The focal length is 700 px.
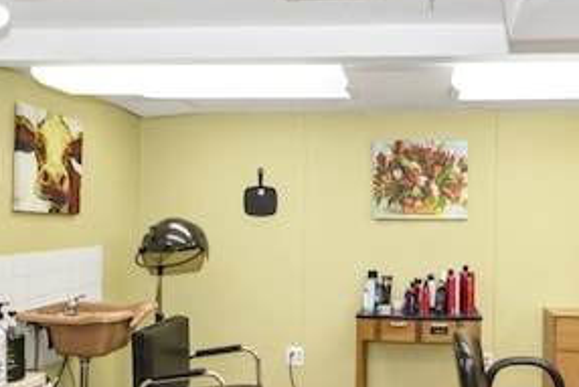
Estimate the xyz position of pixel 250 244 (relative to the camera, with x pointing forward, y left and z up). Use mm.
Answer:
(4724, 258, -344)

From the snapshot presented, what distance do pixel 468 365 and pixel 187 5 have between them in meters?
1.73

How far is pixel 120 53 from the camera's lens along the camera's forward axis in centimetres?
283

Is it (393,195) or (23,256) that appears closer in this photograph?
(23,256)

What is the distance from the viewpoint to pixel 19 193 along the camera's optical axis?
3387 mm

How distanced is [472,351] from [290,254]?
6.74 ft

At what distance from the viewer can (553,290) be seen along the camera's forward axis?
173 inches

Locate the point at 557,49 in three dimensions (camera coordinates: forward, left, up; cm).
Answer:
(257, -102, 54)

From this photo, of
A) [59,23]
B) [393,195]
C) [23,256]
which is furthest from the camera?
[393,195]

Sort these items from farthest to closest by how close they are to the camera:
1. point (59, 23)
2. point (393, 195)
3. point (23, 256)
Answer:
point (393, 195) → point (23, 256) → point (59, 23)

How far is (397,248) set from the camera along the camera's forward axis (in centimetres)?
457

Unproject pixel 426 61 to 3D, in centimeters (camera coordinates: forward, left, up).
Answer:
(276, -55, 53)

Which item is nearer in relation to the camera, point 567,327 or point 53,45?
point 53,45

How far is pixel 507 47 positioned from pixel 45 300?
2550 millimetres

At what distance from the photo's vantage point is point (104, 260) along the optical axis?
14.1 feet

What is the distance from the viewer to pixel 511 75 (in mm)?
3029

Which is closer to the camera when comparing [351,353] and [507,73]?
[507,73]

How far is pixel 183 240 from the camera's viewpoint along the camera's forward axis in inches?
159

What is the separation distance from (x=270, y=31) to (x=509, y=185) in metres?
2.35

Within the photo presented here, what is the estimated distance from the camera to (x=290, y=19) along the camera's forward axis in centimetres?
263

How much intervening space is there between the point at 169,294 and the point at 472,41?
2.93 metres

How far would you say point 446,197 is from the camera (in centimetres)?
451

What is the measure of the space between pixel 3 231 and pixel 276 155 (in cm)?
191
